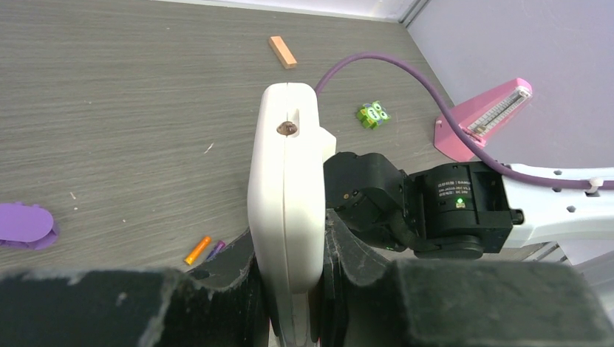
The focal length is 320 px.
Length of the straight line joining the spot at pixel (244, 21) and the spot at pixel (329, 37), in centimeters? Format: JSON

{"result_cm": 21.0}

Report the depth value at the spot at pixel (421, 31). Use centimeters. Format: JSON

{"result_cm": 94.9}

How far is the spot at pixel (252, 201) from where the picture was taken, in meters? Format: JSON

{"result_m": 0.071}

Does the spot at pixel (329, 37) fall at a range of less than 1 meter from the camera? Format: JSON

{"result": true}

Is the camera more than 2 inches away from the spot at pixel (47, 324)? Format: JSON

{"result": false}

